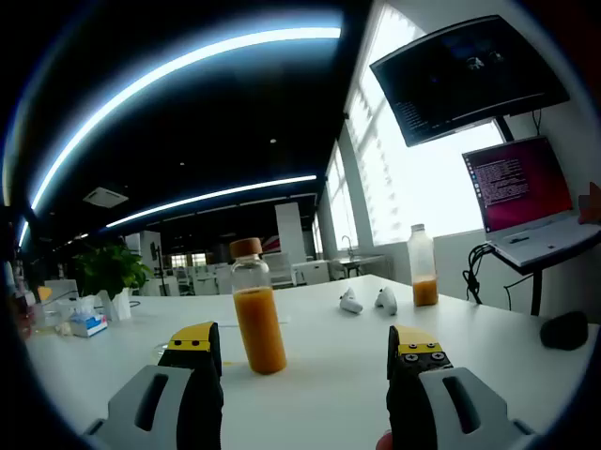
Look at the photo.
For this image, is the spot at pixel (330,276) less than 3.9 m away from the camera? Yes or no?
yes
What's the 3D distance the spot at pixel (314,214) to the juice bottle at pixel (256,309)? Tell me briefly.
My estimate is 4.75 m.
Pick the farther one: the spot at pixel (196,292) or the juice bottle at pixel (256,309). Tell me briefly.
The spot at pixel (196,292), I'd say.
